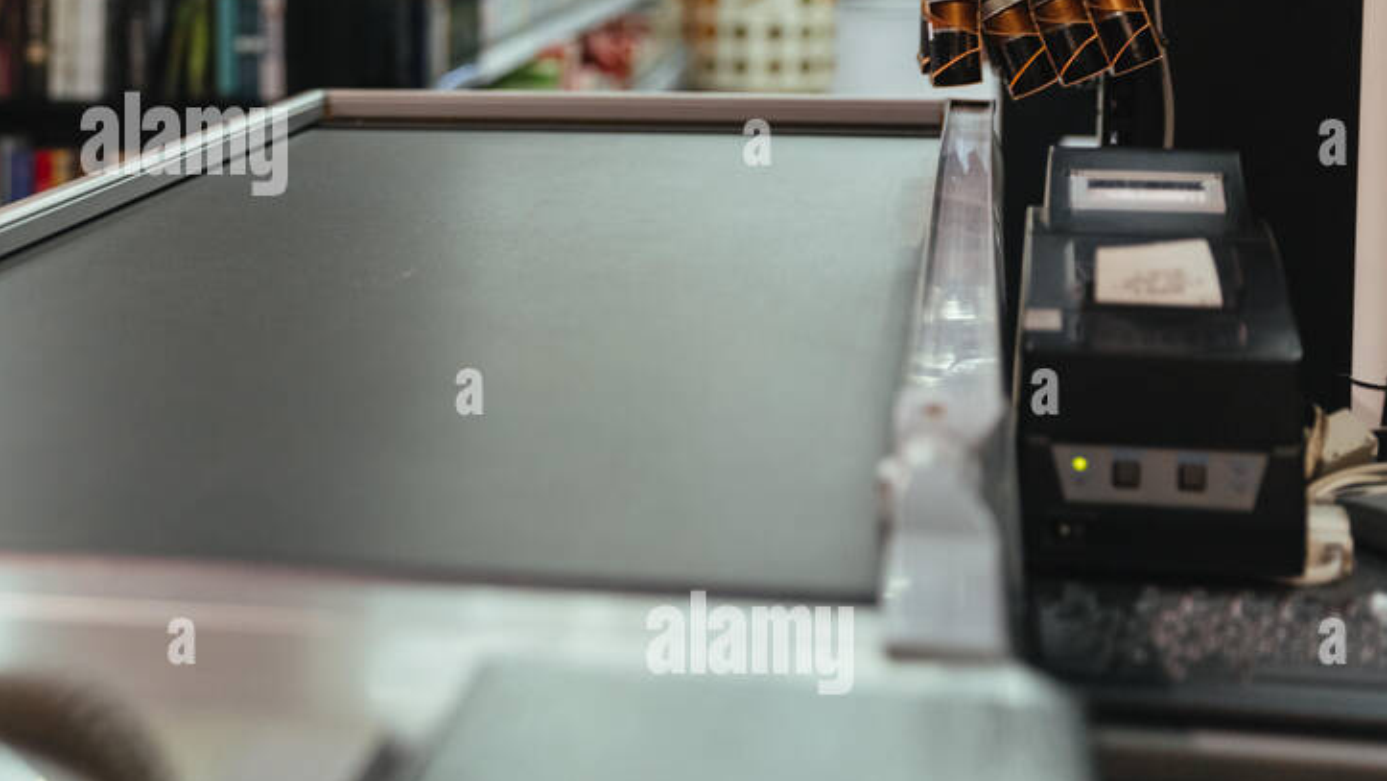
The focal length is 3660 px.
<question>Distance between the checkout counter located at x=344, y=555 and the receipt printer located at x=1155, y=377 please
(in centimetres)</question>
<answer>46.6 centimetres</answer>
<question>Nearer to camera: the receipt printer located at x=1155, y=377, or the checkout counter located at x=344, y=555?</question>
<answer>the checkout counter</answer>
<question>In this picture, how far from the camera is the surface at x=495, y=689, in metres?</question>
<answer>1.197 metres</answer>
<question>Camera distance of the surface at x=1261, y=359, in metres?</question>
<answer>1.525 metres</answer>
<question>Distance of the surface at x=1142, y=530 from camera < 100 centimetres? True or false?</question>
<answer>false</answer>
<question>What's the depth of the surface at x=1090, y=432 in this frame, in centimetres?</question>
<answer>155.2 centimetres</answer>
